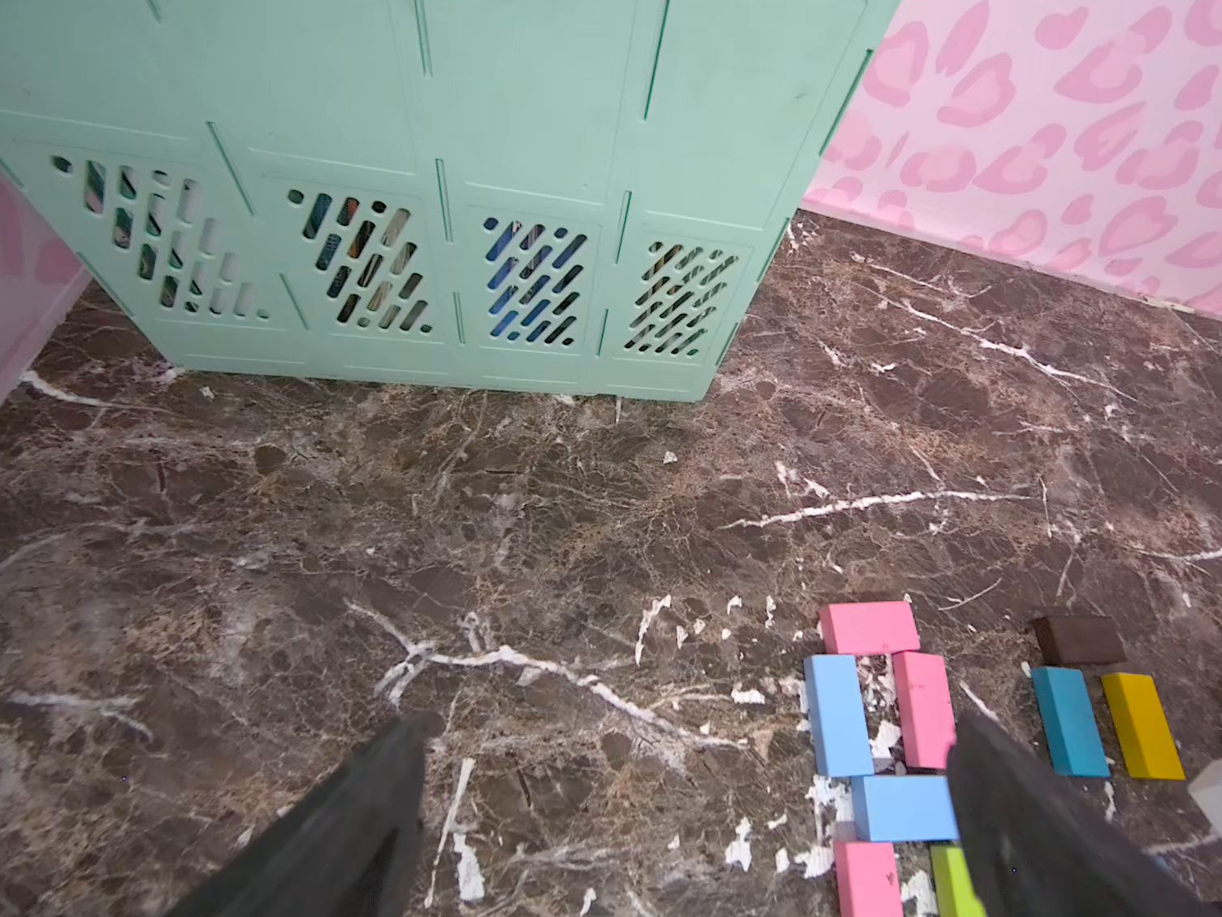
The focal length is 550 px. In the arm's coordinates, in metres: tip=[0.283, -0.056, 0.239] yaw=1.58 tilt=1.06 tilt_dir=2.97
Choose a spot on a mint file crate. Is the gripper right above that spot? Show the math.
Mint file crate: pixel (466, 167)
Spot straight below the gripper: (556, 783)
Gap right in the image ≈ -0.080 m
Gap up in the image ≈ 0.208 m
Image right, in the arm's axes = (cos(yaw), sin(yaw)) = (cos(1.58), sin(1.58)) = (-0.009, 1.000)
Image up, in the arm's axes = (-sin(yaw), cos(yaw)) = (-1.000, -0.009)
Move = gap right × image right + gap up × image up = -0.080 × (-0.009, 1.000) + 0.208 × (-1.000, -0.009) = (-0.207, -0.082) m
Target = tip + move = (0.283, -0.056) + (-0.207, -0.082) = (0.076, -0.138) m
Length of the move = √((-0.207)² + (-0.082)²) = 0.223 m
Lined up (within 0.02 m)? 0.223 ≥ 0.02, so no
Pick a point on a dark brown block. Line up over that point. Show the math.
Dark brown block: pixel (1078, 638)
Spot straight below the gripper: (556, 783)
Gap right in the image ≈ 0.357 m
Gap up in the image ≈ 0.086 m
Image right, in the arm's axes = (cos(yaw), sin(yaw)) = (cos(1.58), sin(1.58)) = (-0.009, 1.000)
Image up, in the arm's axes = (-sin(yaw), cos(yaw)) = (-1.000, -0.009)
Move = gap right × image right + gap up × image up = 0.357 × (-0.009, 1.000) + 0.086 × (-1.000, -0.009) = (-0.089, 0.356) m
Target = tip + move = (0.283, -0.056) + (-0.089, 0.356) = (0.194, 0.300) m
Length of the move = √((-0.089)² + 0.356²) = 0.367 m
Already lined up (within 0.02 m)? 0.367 ≥ 0.02, so no
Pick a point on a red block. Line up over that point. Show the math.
Red block: pixel (862, 628)
Spot straight below the gripper: (556, 783)
Gap right in the image ≈ 0.178 m
Gap up in the image ≈ 0.079 m
Image right, in the arm's axes = (cos(yaw), sin(yaw)) = (cos(1.58), sin(1.58)) = (-0.009, 1.000)
Image up, in the arm's axes = (-sin(yaw), cos(yaw)) = (-1.000, -0.009)
Move = gap right × image right + gap up × image up = 0.178 × (-0.009, 1.000) + 0.079 × (-1.000, -0.009) = (-0.081, 0.177) m
Target = tip + move = (0.283, -0.056) + (-0.081, 0.177) = (0.202, 0.121) m
Length of the move = √((-0.081)² + 0.177²) = 0.195 m
Already lined up (within 0.02 m)? 0.195 ≥ 0.02, so no
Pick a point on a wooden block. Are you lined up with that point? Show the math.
Wooden block: pixel (1133, 689)
Spot straight below the gripper: (556, 783)
Gap right in the image ≈ 0.381 m
Gap up in the image ≈ 0.054 m
Image right, in the arm's axes = (cos(yaw), sin(yaw)) = (cos(1.58), sin(1.58)) = (-0.009, 1.000)
Image up, in the arm's axes = (-sin(yaw), cos(yaw)) = (-1.000, -0.009)
Move = gap right × image right + gap up × image up = 0.381 × (-0.009, 1.000) + 0.054 × (-1.000, -0.009) = (-0.057, 0.381) m
Target = tip + move = (0.283, -0.056) + (-0.057, 0.381) = (0.226, 0.325) m
Length of the move = √((-0.057)² + 0.381²) = 0.385 m
Lined up (within 0.02 m)? 0.385 ≥ 0.02, so no
